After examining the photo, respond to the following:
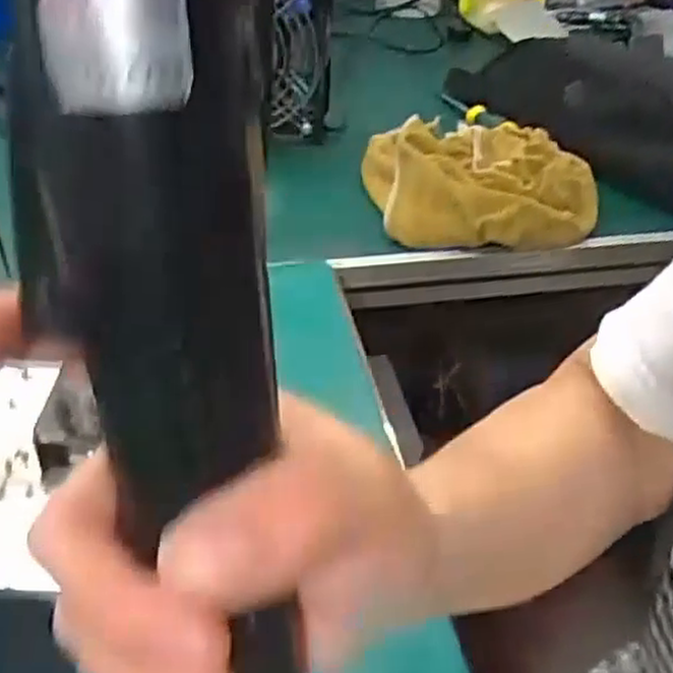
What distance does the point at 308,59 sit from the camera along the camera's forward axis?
66.6cm

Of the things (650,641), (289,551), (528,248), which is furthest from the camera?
(528,248)

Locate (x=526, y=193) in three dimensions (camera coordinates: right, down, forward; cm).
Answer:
(13.3, -10.0, 53.6)

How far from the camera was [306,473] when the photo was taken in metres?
0.15

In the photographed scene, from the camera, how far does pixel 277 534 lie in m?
0.14

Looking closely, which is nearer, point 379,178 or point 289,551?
point 289,551

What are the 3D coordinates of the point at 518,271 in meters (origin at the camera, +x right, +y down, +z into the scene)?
(0.136, -0.048, 0.567)

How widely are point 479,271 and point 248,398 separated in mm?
417

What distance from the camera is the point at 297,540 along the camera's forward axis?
5.40 inches

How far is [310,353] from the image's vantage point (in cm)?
53.1

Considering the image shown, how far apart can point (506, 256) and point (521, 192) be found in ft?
0.15

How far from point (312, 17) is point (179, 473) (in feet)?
1.88

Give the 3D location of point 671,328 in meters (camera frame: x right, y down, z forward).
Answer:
(0.127, -0.003, 0.289)

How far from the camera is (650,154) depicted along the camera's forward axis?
0.58 metres

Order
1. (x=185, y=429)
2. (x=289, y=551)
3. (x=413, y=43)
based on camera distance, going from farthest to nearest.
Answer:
(x=413, y=43)
(x=185, y=429)
(x=289, y=551)

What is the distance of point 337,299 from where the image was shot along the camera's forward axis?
1.725 feet

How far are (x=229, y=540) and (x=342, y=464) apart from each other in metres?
0.03

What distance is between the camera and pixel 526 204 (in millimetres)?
533

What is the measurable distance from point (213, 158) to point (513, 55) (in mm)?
626

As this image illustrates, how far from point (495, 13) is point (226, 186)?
0.82 meters

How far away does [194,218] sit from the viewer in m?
0.15

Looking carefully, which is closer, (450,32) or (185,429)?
(185,429)

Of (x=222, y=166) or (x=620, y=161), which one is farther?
(x=620, y=161)
